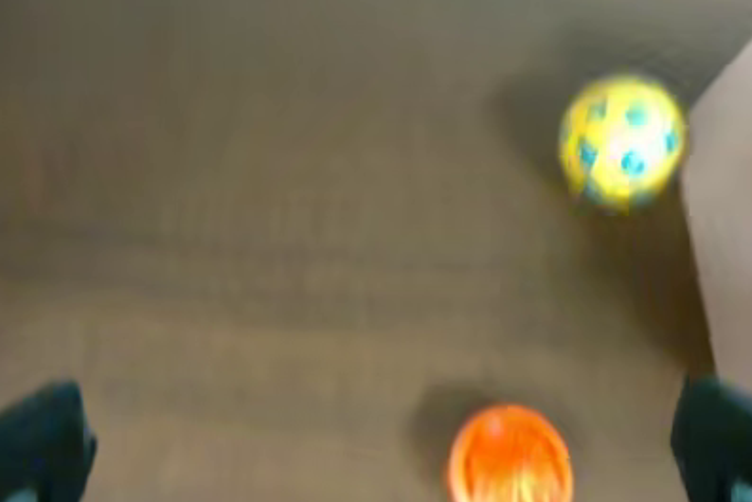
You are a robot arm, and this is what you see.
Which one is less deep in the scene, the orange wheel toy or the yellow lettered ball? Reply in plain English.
That's the orange wheel toy.
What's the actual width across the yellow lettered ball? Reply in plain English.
That'd be about 6.1 cm.
